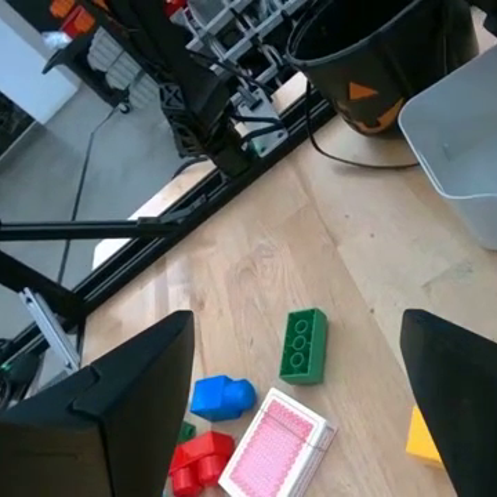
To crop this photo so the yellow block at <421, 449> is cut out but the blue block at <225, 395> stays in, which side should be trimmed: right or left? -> Right
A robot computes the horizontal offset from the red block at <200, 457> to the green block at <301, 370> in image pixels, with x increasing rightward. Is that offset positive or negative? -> Positive
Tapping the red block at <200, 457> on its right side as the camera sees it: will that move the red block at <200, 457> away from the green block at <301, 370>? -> Yes
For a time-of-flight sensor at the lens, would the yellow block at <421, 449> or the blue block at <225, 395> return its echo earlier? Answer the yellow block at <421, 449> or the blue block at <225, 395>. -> The yellow block
